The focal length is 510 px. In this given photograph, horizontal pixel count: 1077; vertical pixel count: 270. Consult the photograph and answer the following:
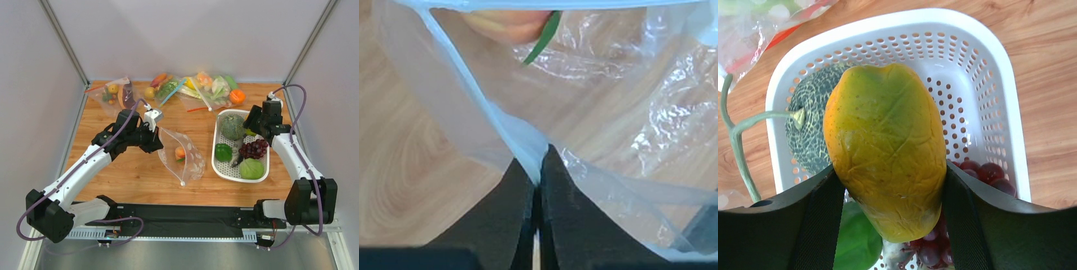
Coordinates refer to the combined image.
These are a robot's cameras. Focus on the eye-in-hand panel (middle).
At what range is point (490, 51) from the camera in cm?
32.0

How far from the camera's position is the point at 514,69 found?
326 mm

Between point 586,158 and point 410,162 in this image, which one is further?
point 586,158

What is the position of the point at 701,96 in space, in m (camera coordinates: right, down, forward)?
(0.120, -0.028, 0.371)

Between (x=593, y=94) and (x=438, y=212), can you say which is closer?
(x=438, y=212)

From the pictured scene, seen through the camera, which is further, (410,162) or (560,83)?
(560,83)

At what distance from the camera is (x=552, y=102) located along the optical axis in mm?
337

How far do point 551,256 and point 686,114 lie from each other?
0.314m

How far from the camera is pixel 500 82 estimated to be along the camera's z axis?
0.324m

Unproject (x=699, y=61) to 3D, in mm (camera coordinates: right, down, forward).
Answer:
(118, -54, 366)

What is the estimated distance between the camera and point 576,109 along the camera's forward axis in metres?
0.342

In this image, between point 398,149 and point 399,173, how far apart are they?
1.4cm

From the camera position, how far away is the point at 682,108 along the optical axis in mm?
367

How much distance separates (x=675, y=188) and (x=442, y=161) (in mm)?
167

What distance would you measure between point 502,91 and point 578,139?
2.45 inches

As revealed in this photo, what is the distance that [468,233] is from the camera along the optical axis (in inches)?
3.36

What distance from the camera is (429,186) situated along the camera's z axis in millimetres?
317

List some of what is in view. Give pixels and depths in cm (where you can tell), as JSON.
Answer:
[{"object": "orange-red peach", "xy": [509, 23]}, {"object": "dotted bag", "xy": [662, 109], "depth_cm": 36.2}]
